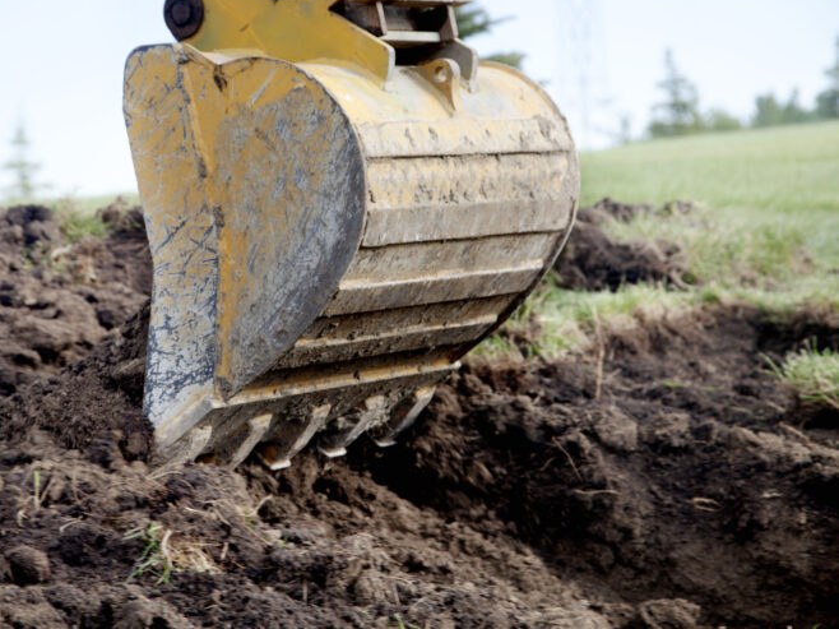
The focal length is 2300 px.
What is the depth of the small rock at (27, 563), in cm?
544.9
